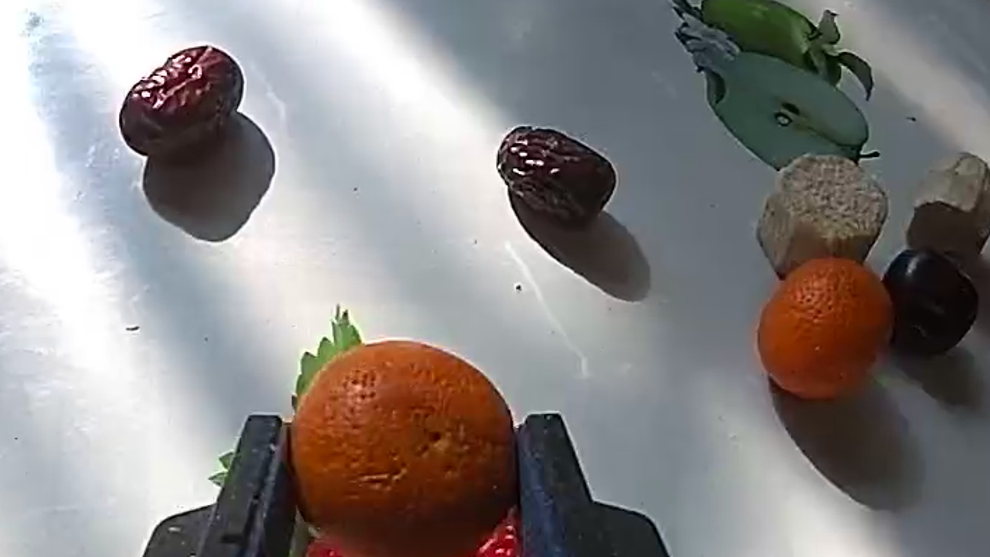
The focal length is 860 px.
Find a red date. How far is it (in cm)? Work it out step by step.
Location: (180, 110)
Edge pixels: (131, 145), (236, 64)
Apparent size = sqrt((236 - 131)^2 + (145 - 64)^2) = 133 px
True size ≈ 3.0 cm
Depth = focal length * true size / apparent size = 860 * 3.0 / 133 = 19.4 cm
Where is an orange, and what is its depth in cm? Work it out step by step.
Location: (405, 458)
Edge pixels: (292, 462), (514, 450)
Apparent size = sqrt((514 - 292)^2 + (462 - 450)^2) = 222 px
True size ≈ 3.0 cm
Depth = focal length * true size / apparent size = 860 * 3.0 / 222 = 11.6 cm
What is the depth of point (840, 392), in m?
0.165
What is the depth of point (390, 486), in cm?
10.6
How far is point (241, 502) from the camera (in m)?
0.098
